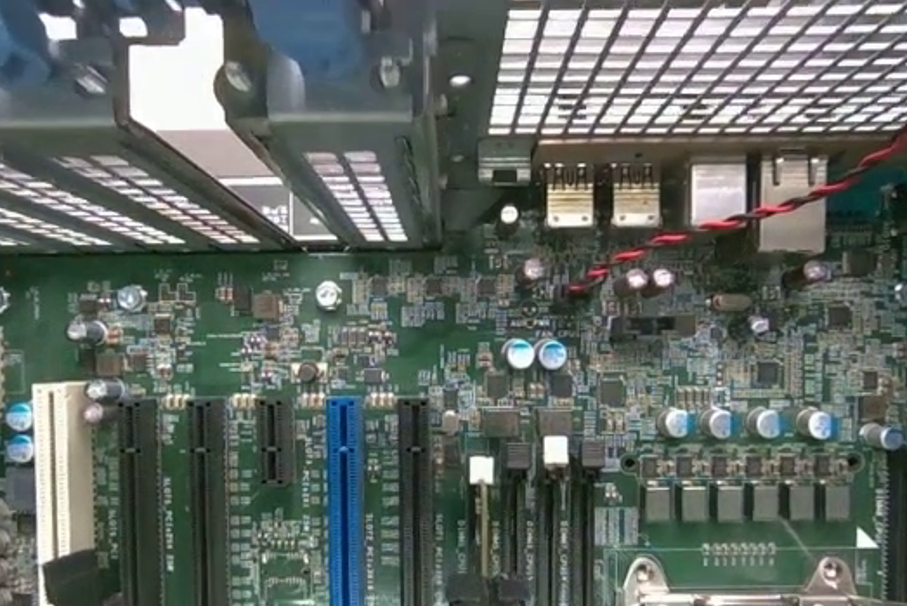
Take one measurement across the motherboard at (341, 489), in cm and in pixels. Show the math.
Actual span: about 26.4 cm
Edges: (4, 510), (887, 457)
Span in pixels = sqrt((887 - 4)^2 + (510 - 457)^2) = 885 px
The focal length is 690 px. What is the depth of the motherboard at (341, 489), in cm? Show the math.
Distance = focal length * actual span / span in pixels = 690 * 26.4 / 885 = 20.6 cm
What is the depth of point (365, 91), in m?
0.092
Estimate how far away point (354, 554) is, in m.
0.194
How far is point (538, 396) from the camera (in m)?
0.201
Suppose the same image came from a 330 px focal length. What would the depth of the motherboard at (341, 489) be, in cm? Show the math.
Distance = focal length * actual span / span in pixels = 330 * 26.4 / 885 = 9.8 cm
